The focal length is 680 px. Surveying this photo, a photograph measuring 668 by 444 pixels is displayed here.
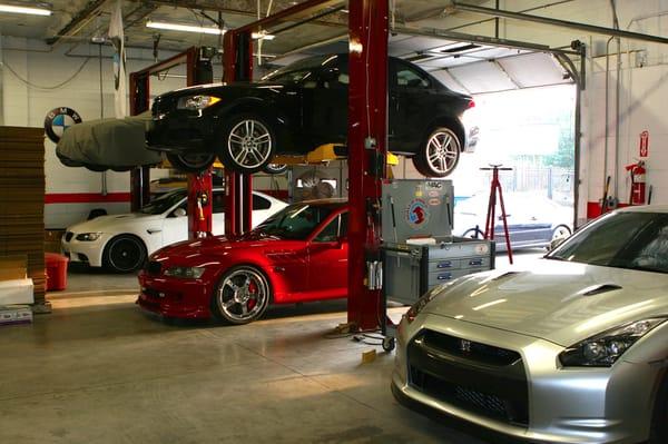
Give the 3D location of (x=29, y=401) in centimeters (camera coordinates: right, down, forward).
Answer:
(-206, 121, 463)

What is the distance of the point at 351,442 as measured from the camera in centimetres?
390

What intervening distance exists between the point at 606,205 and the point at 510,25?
3859mm

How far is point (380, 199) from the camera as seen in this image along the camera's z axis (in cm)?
661

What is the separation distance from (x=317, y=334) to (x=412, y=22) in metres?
7.72

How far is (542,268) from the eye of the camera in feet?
13.9

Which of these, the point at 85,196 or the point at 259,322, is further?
the point at 85,196

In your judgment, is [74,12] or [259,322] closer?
[259,322]

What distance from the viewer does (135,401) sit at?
4637mm

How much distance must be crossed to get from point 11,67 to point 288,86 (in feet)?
30.5

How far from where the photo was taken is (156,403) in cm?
459

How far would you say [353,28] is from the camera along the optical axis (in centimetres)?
659

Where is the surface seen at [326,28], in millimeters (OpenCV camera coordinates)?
(-140, -3745, 13242)

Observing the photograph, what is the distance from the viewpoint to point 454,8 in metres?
9.20

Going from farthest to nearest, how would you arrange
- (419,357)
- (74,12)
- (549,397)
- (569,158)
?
(569,158)
(74,12)
(419,357)
(549,397)

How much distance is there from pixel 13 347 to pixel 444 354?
438cm

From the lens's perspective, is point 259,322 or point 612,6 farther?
point 612,6

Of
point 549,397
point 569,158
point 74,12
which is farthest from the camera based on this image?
point 569,158

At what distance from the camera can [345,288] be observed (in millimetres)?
7680

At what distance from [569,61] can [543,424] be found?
9.77m

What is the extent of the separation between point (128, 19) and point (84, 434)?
9.56 metres

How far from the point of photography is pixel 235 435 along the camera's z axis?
158 inches

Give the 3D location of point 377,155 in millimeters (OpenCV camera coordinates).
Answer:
(422, -641, 6570)
